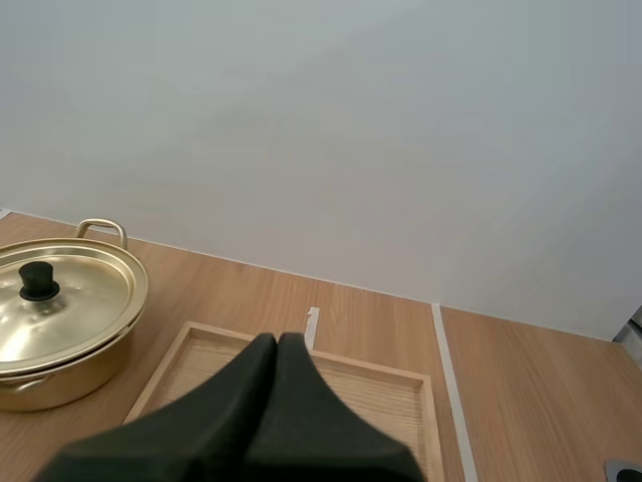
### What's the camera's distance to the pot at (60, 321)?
roughly 12.3 inches

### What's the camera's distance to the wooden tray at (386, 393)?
roughly 15.5 inches

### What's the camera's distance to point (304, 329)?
roughly 18.1 inches

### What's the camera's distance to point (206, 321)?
roughly 17.4 inches

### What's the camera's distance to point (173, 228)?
roughly 20.8 inches

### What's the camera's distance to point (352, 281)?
roughly 21.3 inches

